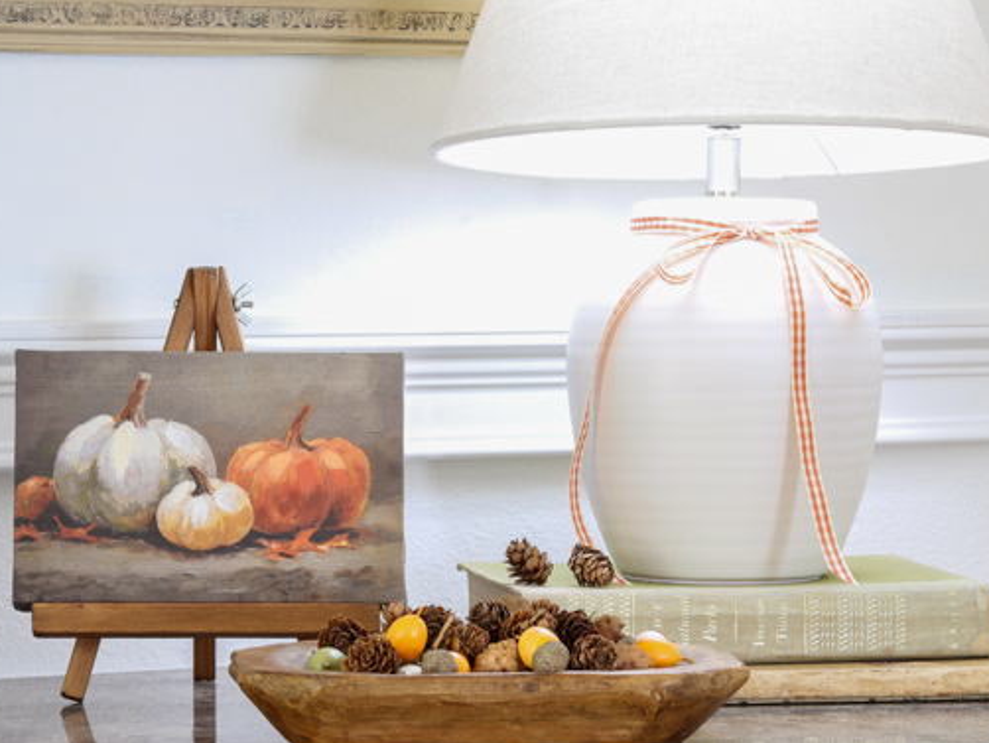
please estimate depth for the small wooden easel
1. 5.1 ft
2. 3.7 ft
1. 5.1 ft

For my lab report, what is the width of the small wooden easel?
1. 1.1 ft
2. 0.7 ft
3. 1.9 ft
2. 0.7 ft

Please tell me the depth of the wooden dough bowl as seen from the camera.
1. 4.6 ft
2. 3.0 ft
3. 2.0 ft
1. 4.6 ft

